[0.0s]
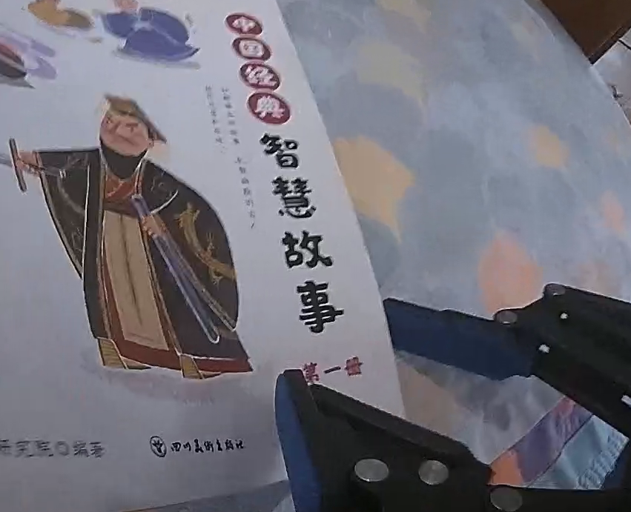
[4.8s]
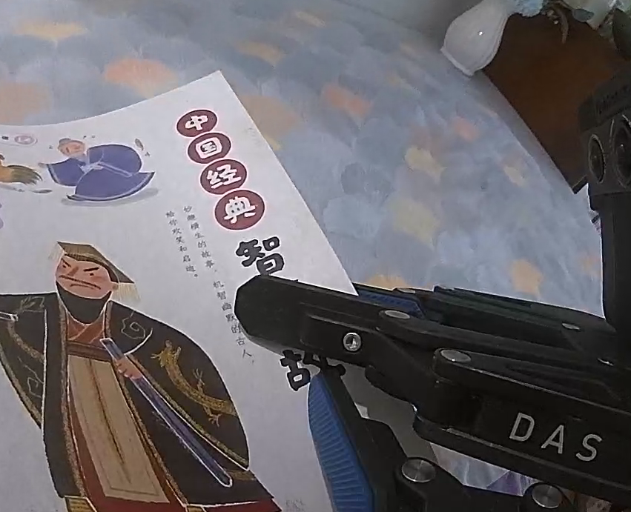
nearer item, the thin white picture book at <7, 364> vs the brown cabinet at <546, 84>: The thin white picture book
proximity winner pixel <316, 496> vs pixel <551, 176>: Pixel <316, 496>
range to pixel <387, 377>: 10.3 centimeters
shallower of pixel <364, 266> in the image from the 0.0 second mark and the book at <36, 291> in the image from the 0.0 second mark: The book at <36, 291> in the image from the 0.0 second mark
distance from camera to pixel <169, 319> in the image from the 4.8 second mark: 13.2 centimeters
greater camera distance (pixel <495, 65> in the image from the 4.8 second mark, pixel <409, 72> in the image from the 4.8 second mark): Pixel <495, 65> in the image from the 4.8 second mark
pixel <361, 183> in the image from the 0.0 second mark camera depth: 18.9 centimeters
